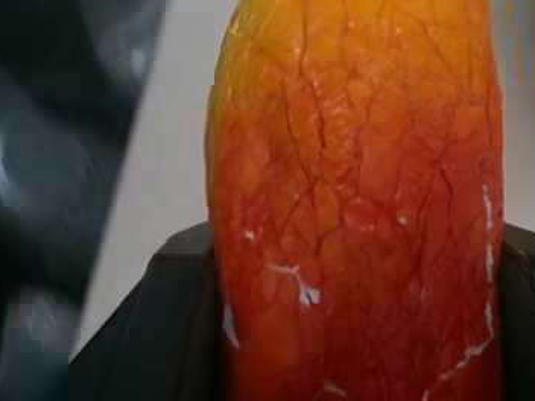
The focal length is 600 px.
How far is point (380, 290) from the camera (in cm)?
6.5
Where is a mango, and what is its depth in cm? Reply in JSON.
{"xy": [359, 228], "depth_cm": 6.6}
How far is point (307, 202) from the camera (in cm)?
6.7
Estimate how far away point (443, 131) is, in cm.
7.2
